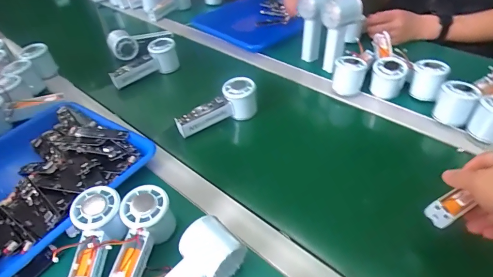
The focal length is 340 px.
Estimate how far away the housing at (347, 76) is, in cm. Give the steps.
Edge pixels: (349, 56), (349, 96)
Physical size ≈ 7.7 cm
Apparent size = 96 − 56 = 40 px
Depth = focal length × physical size / apparent size = 340 × 7.7 / 40 = 65.5 cm
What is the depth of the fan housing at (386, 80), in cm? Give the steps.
Edge pixels: (389, 56), (389, 99)
Physical size ≈ 8.1 cm
Apparent size = 99 − 56 = 43 px
Depth = focal length × physical size / apparent size = 340 × 8.1 / 43 = 64.0 cm
